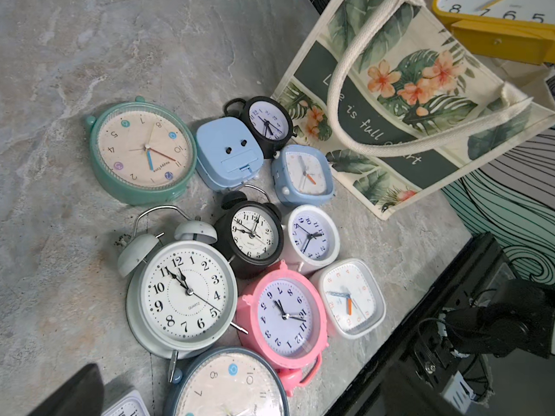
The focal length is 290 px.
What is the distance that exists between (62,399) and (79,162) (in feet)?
1.083

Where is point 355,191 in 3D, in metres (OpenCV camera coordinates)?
(0.136, -0.028, 0.542)

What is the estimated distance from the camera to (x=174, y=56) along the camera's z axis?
461 millimetres

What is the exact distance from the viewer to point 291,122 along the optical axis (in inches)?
18.81

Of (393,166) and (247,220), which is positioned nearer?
(247,220)

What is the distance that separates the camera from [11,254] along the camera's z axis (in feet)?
0.848

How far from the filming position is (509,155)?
66.4 cm

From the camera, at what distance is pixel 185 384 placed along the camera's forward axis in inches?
10.42

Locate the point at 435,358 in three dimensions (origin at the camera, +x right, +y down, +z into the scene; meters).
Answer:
(0.232, 0.212, 0.469)

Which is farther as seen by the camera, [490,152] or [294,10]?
[294,10]

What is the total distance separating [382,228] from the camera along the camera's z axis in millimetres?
549

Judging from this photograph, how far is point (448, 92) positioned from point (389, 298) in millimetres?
292

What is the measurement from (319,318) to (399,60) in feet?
1.000

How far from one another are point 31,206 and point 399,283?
532 mm

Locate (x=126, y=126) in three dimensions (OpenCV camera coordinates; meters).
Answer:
(-0.188, -0.095, 0.341)

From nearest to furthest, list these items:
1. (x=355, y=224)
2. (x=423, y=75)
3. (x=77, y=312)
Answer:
(x=77, y=312)
(x=423, y=75)
(x=355, y=224)

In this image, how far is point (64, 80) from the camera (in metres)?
0.352

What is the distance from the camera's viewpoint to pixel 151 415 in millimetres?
272

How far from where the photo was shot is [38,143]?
30.8 cm

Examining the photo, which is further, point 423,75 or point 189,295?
point 423,75

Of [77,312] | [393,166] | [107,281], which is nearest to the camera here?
[77,312]

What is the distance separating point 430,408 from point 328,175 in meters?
0.415

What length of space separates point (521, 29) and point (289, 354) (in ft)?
1.303
